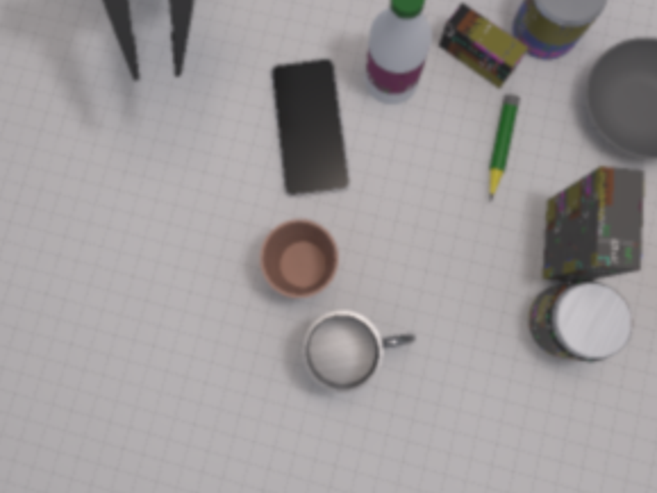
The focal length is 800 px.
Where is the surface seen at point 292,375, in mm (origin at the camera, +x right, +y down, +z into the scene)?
(-39, 137, 863)

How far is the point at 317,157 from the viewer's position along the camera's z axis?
878 millimetres

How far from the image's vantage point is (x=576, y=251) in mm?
747

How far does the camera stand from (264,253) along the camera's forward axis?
800mm

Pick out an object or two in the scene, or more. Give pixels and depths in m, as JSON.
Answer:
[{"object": "can", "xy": [560, 7], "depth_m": 0.786}, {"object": "bowl", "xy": [651, 98], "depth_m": 0.883}, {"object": "bottle", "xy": [398, 44], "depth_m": 0.727}, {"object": "jar", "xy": [580, 321], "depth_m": 0.761}]

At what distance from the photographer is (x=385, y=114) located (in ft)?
2.921

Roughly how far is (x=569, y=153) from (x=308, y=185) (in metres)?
0.288

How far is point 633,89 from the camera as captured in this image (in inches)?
34.83

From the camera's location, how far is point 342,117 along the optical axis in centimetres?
88.4

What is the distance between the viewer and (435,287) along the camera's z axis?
870 mm

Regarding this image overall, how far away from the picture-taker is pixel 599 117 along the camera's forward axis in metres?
0.873

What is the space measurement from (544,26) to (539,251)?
237 millimetres

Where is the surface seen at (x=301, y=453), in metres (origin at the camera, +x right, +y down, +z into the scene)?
(-0.029, 0.214, 0.855)
